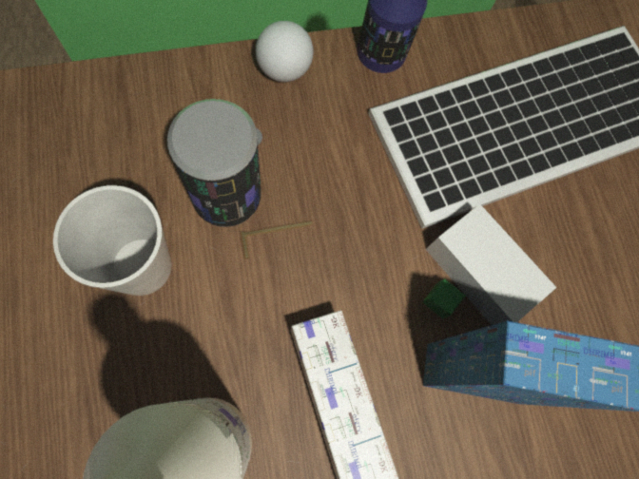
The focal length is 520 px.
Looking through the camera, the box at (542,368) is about 30 cm away.
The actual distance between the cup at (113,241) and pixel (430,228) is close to 29 cm.
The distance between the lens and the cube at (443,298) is 46 cm.
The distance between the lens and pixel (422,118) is 52 cm.
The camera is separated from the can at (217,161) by 37 cm.
